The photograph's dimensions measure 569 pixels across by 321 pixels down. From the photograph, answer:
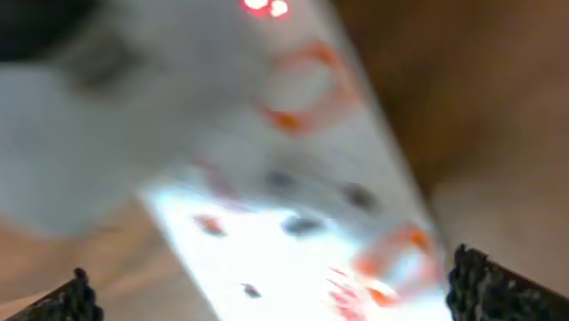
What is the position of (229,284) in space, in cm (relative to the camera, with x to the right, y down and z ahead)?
(-1.6, 3.6, 10.4)

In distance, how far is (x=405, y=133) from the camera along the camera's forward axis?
11.4cm

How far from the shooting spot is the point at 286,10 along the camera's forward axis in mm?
86

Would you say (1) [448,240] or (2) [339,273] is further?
(1) [448,240]

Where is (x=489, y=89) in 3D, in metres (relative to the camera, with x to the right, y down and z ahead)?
(0.059, -0.021, 0.109)

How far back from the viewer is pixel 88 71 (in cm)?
5.6

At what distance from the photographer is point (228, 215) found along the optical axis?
9.7cm

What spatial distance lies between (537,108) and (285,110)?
76 mm

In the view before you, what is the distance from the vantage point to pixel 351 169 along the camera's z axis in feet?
0.31

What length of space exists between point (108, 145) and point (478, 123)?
102mm

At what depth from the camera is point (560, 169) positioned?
113 mm

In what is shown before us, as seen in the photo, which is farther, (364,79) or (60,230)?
(364,79)

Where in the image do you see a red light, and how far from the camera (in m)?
[264,0], 0.085 m

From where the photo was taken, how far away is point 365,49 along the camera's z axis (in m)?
0.11

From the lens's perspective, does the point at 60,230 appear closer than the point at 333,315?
Yes

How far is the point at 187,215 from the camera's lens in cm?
9.9

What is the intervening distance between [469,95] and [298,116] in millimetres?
55

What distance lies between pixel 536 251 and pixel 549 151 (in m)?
0.03
